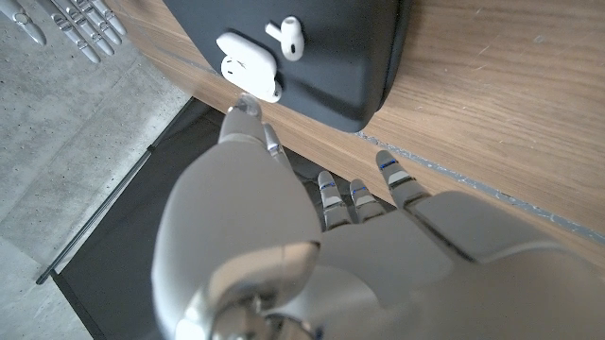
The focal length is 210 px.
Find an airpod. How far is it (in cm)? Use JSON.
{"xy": [286, 34], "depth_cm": 14.7}
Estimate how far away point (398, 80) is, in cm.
22.4
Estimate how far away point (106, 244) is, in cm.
81.1
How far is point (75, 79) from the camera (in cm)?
68.3
